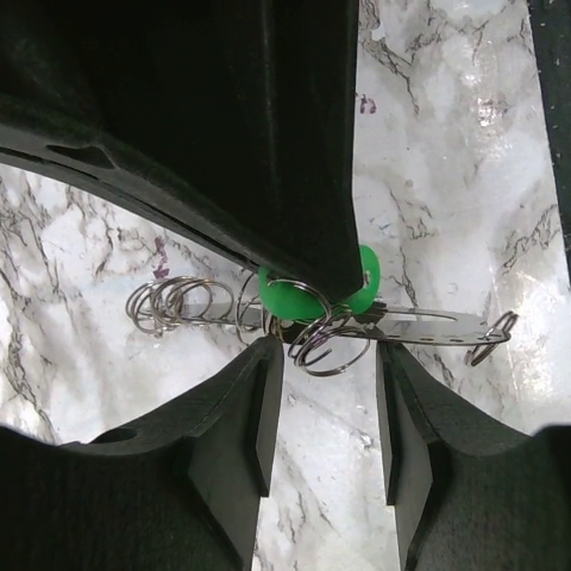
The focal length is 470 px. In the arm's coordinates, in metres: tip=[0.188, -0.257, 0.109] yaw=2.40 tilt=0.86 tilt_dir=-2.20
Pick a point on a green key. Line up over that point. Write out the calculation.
Green key: pixel (282, 297)
Spot straight below the gripper: (362, 322)
Error right in the picture ≈ -0.007 m
Error up in the picture ≈ 0.018 m
Picture right, in the arm's axes = (cos(yaw), sin(yaw)) = (cos(2.40), sin(2.40)) = (-0.737, 0.675)
Picture up, in the arm's axes = (-sin(yaw), cos(yaw)) = (-0.675, -0.737)
Move = error right * picture right + error up * picture up = -0.007 * (-0.737, 0.675) + 0.018 * (-0.675, -0.737) = (-0.007, -0.018) m
Target = tip + move = (0.188, -0.257) + (-0.007, -0.018) = (0.181, -0.275) m
Distance to move = sqrt((-0.007)^2 + (-0.018)^2) = 0.019 m
Already lined up (within 0.02 m)? 0.019 < 0.02, so yes
